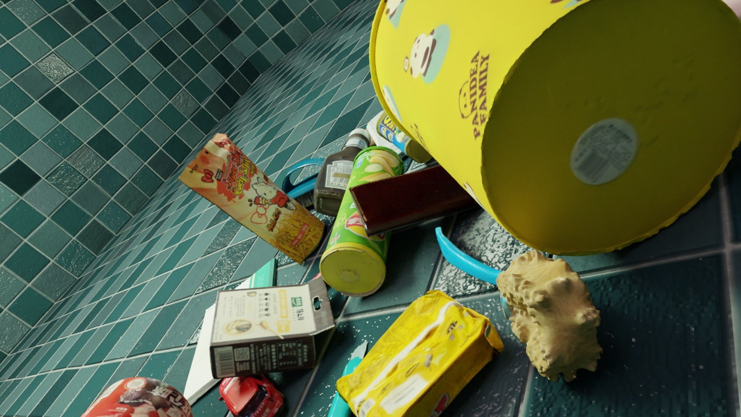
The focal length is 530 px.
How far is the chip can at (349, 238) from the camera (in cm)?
64.5
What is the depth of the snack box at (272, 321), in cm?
58.3
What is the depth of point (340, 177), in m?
0.782
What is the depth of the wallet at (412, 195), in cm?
58.2
